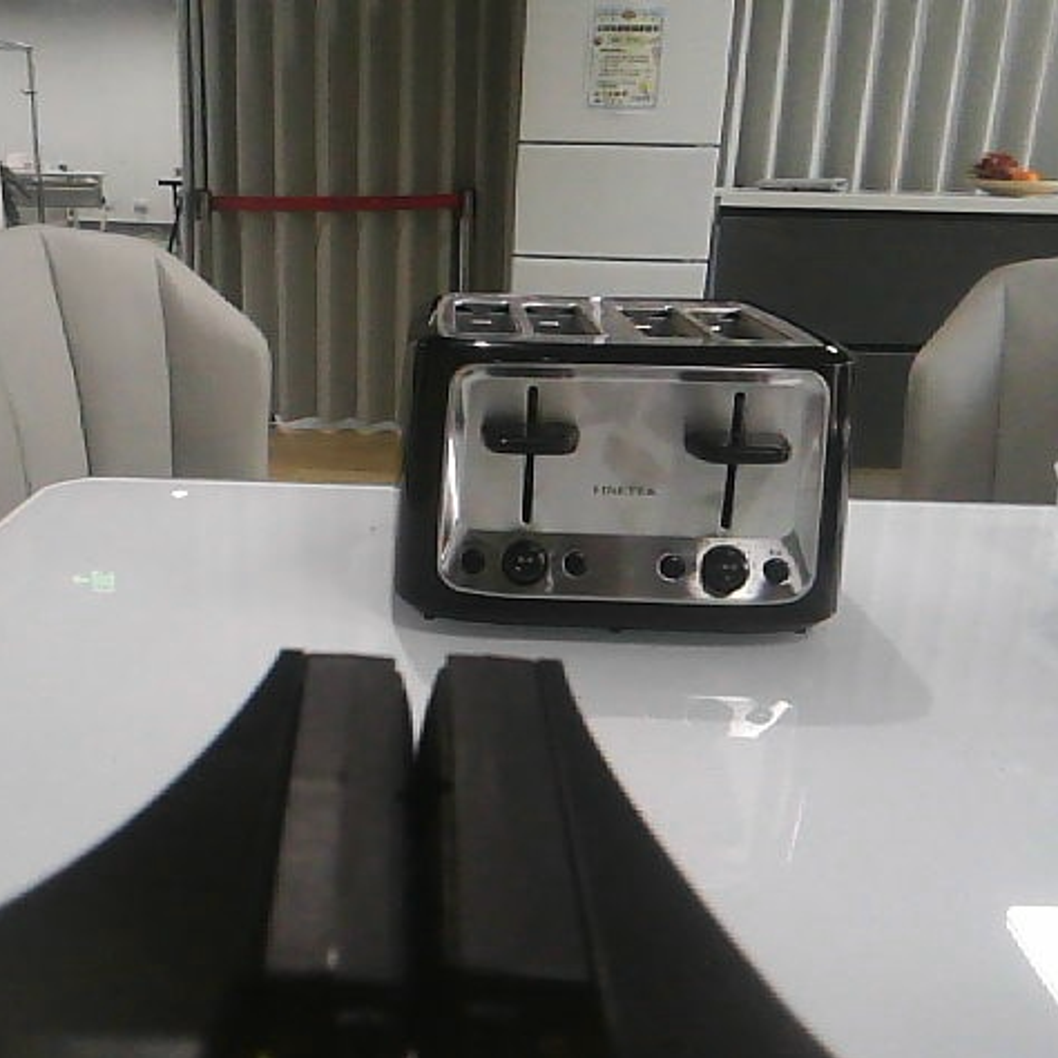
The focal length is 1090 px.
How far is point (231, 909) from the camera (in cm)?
7.3
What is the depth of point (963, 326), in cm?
166.2
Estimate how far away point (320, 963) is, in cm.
7.1
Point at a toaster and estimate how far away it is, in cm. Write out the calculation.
Position in the image: (626, 463)
Endpoints: (404, 451), (846, 473)
Span in the image = sqrt((846 - 404)^2 + (473 - 451)^2) = 443 px
True span ≈ 25.3 cm
Distance = focal length * true span / span in the image = 1090 * 25.3 / 443 = 62.3 cm
